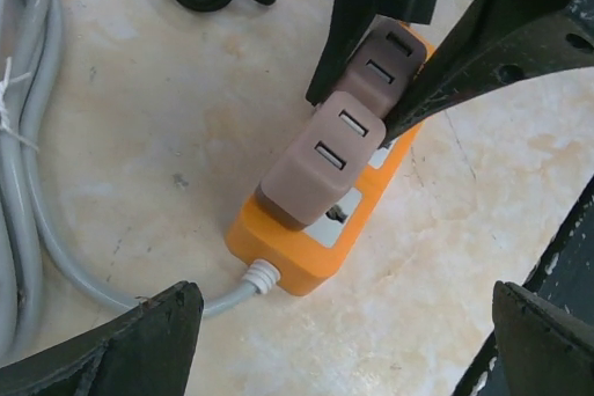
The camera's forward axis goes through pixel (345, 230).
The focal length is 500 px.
Give the position of the plug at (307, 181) in the camera frame (x right, y down, z forward), in millimetres. -> [-13, -18, 179]
Report x, y, z in millimetres for the orange socket strip, relative to the camera, with axes x right, y down, z forward. -> [-16, 13, 210]
